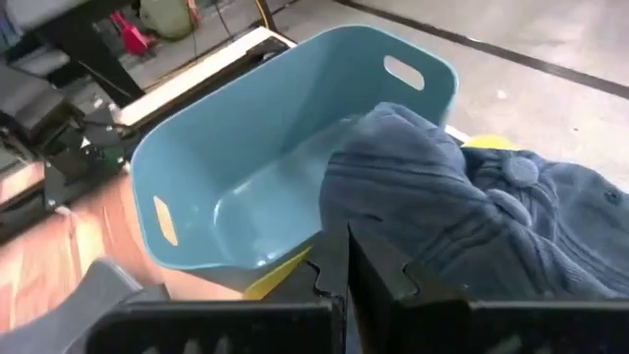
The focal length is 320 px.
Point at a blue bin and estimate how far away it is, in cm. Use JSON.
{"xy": [228, 168], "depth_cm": 38.6}
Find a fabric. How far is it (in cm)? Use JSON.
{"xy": [492, 214], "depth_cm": 13.5}
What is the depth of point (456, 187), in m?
0.138
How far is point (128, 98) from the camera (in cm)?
87.8
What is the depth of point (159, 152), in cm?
32.2
